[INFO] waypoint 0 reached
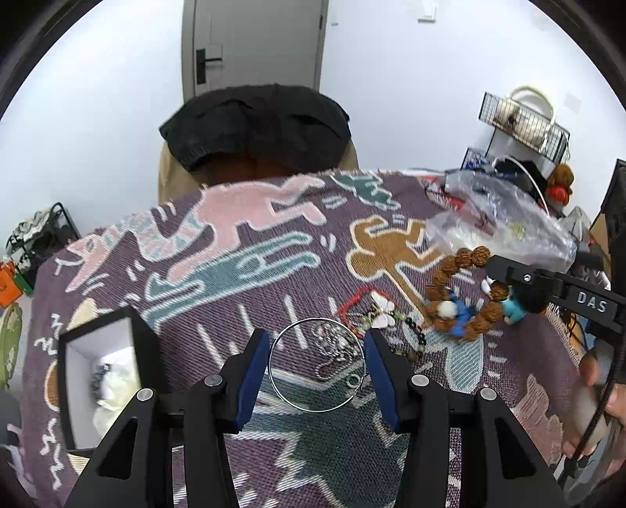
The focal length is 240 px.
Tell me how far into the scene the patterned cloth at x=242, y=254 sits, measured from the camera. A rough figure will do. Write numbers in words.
Twenty-nine centimetres.
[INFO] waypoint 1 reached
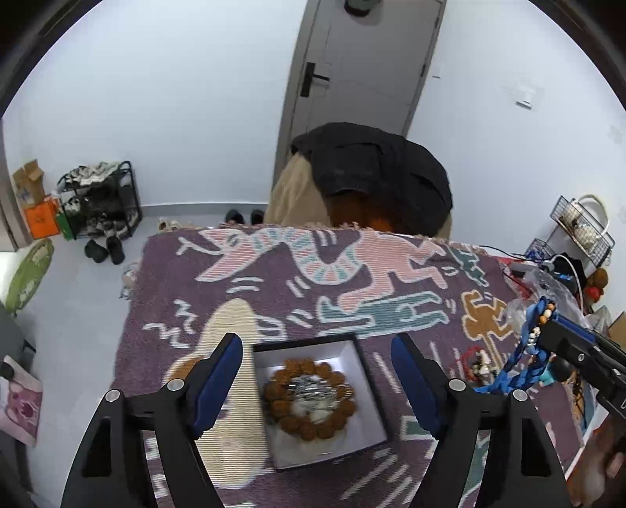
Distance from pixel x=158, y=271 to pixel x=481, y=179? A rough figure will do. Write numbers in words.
One hundred thirty centimetres.
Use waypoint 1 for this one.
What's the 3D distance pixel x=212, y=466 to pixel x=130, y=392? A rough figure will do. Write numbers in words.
Twelve centimetres.
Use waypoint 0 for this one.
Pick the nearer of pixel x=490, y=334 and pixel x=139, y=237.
Pixel x=490, y=334.
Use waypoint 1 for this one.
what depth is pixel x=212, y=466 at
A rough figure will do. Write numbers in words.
Sixteen centimetres.
